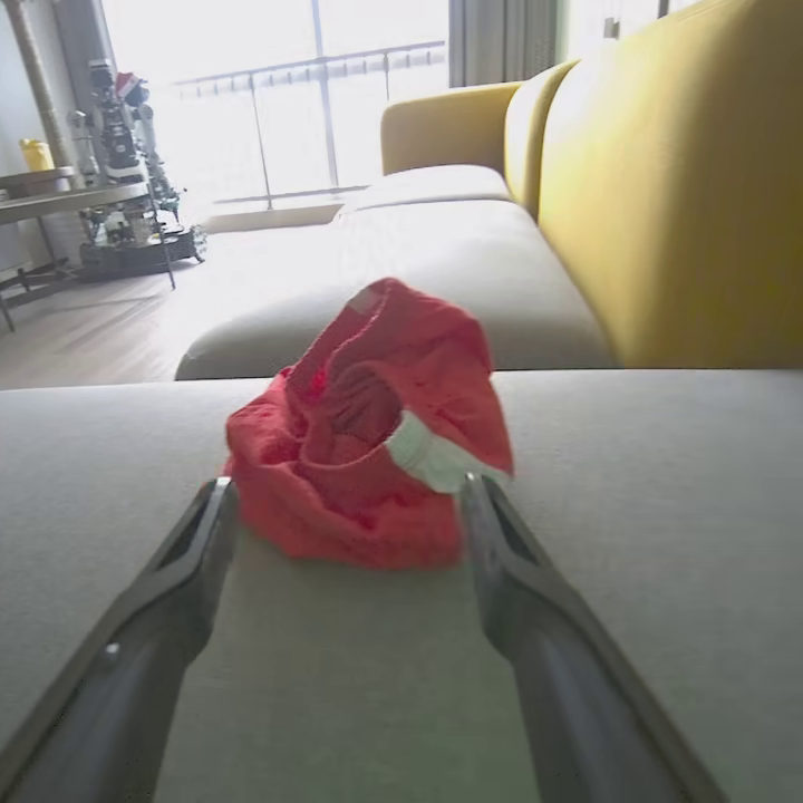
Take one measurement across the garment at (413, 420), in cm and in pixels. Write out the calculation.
Physical size ≈ 14.4 cm
Endpoints: (281, 548), (487, 349)
Apparent size = √((487 − 281)² + (548 − 349)²) = 286 px
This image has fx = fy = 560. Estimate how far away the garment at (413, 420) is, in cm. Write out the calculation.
Distance from the camera = focal length × physical size ÷ apparent size = 560 × 14.4 ÷ 286 = 28.2 cm
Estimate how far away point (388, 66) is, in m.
3.101
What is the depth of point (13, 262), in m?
2.646
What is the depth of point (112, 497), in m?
0.348
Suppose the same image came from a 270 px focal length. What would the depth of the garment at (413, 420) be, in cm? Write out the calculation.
Distance from the camera = focal length × physical size ÷ apparent size = 270 × 14.4 ÷ 286 = 13.6 cm
